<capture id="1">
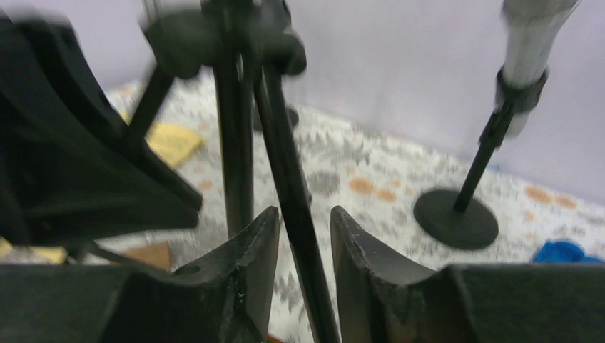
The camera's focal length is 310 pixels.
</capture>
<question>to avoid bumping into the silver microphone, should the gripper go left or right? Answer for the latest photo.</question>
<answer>left</answer>
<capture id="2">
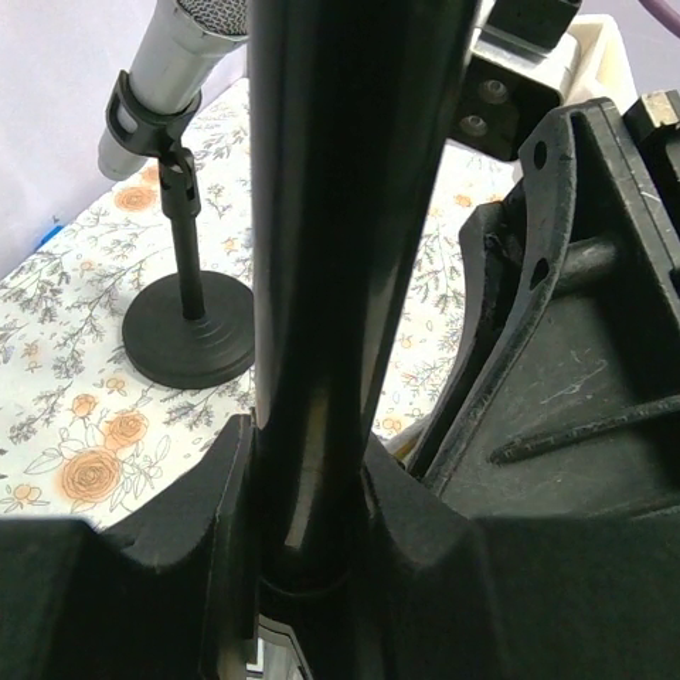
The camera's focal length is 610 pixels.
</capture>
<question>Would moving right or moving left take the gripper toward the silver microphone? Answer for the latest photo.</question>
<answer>left</answer>
